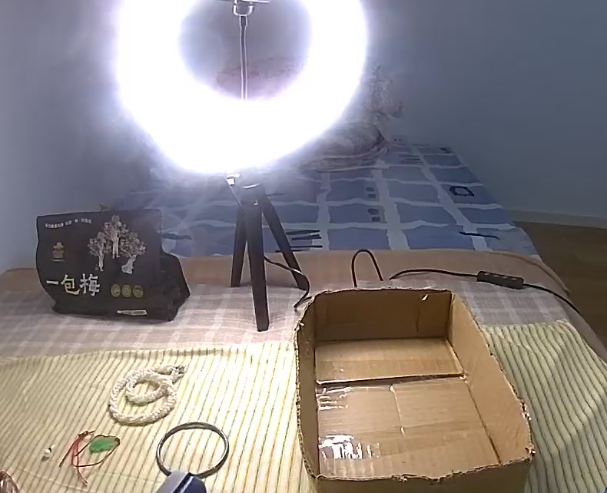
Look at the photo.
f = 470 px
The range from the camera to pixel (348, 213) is 102 centimetres.
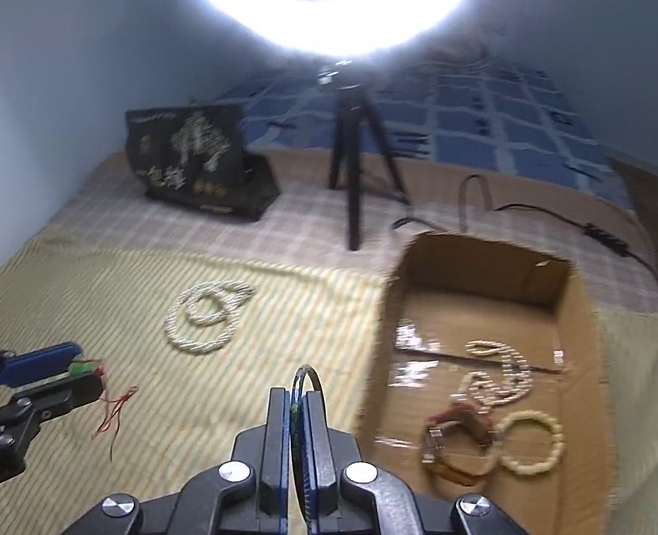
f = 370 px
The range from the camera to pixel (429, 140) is 64 centimetres.
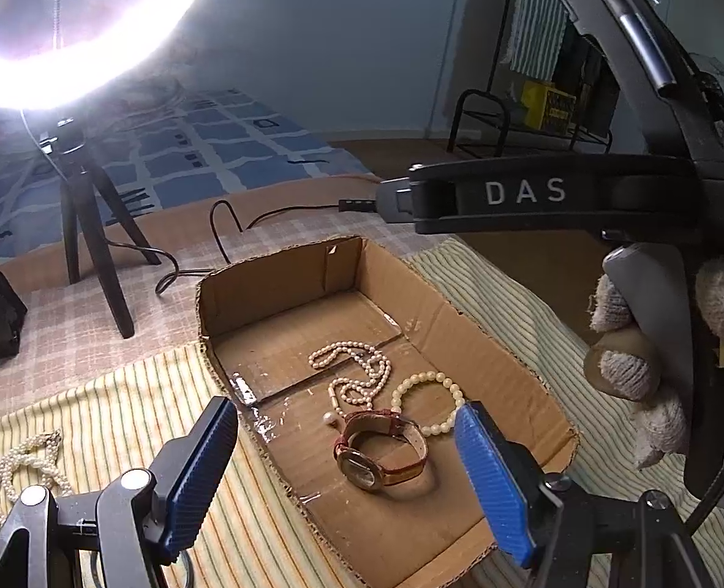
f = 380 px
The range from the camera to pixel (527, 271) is 114 centimetres.
